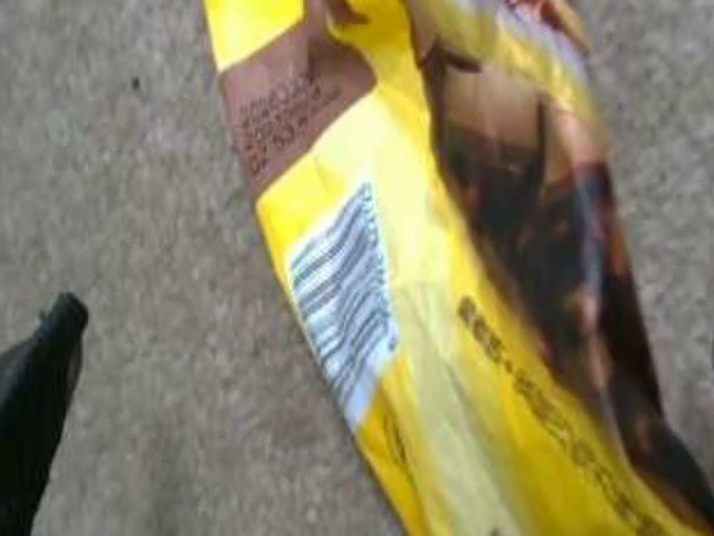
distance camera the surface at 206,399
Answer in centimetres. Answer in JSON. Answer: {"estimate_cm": 15.5}
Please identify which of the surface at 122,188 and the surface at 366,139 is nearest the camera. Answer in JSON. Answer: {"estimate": "surface at 366,139"}
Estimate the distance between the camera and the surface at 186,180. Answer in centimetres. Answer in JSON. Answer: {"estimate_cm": 16.7}
